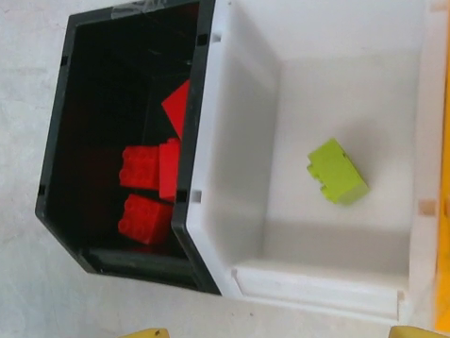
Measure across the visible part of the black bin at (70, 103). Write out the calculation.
True size ≈ 18.2 cm
Opposite edges: (124, 5), (128, 277)
Size in the image = √((128 − 124)² + (277 − 5)²) = 272 px
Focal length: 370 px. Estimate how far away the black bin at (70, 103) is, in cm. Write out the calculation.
Depth = focal length × true size ÷ size in the image = 370 × 18.2 ÷ 272 = 24.8 cm
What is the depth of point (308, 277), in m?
0.199
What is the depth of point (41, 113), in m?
0.376
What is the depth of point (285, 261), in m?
0.248
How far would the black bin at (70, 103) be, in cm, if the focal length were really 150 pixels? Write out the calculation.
Depth = focal length × true size ÷ size in the image = 150 × 18.2 ÷ 272 = 10.0 cm
